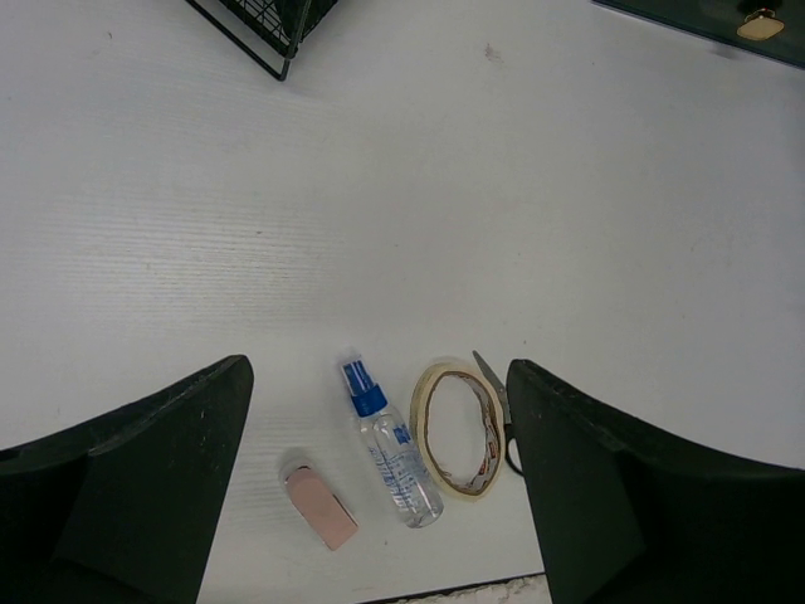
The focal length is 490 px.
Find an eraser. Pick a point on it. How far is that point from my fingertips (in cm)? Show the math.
Where the fingertips would meet: pixel (379, 366), depth ≈ 14.9 cm
Eraser: pixel (322, 505), depth ≈ 31.6 cm
Ahead = object depth - fingertip depth = 31.6 - 14.9 = 16.7 cm
Right of the fingertips ≈ -4.3 cm
Down from the fingertips ≈ 10.9 cm
Straight-line distance = √(ahead² + right² + down²) = √(16.7² + (-4.3)² + 10.9²) = 20.4 cm
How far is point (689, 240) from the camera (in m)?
0.480
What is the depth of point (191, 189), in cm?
33.1
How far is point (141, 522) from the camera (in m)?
0.088
